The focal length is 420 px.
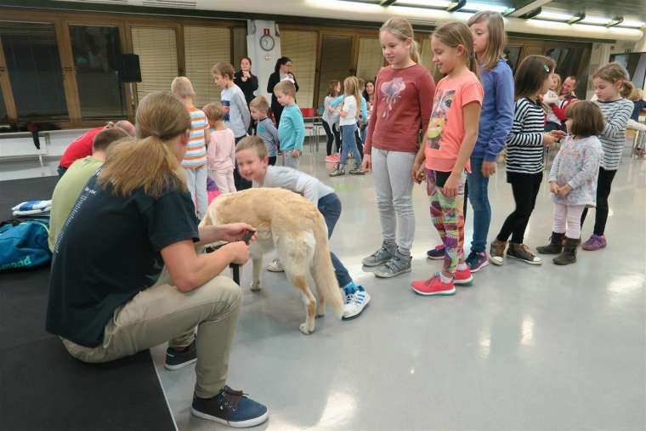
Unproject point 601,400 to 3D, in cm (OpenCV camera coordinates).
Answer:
(126, 84, 190)

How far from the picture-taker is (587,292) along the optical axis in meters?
2.93

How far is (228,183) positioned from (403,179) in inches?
81.7

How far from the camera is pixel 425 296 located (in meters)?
2.87

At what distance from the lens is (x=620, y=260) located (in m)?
3.46

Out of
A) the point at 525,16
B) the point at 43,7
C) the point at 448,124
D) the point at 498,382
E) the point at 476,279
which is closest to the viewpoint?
the point at 498,382

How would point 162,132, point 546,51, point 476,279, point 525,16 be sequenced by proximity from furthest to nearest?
point 546,51 → point 525,16 → point 476,279 → point 162,132

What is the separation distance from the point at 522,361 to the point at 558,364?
0.18 metres

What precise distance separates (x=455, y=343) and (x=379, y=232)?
1.90 meters

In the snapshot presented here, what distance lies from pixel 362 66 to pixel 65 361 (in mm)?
10668

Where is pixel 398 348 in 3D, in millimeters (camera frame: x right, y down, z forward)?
(409, 726, 2279)

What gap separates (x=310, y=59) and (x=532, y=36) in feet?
22.8

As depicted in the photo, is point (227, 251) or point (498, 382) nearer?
point (227, 251)

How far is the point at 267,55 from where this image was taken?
948cm

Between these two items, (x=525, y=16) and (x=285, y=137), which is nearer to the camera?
(x=285, y=137)

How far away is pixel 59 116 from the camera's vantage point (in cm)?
844

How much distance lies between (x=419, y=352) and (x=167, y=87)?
29.0 feet

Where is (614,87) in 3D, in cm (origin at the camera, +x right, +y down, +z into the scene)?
(240, -105, 344)

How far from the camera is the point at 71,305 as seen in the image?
147cm

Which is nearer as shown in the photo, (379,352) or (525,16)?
(379,352)

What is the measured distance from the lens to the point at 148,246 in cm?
152

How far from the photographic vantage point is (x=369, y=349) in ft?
7.45

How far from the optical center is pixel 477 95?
2.44 m
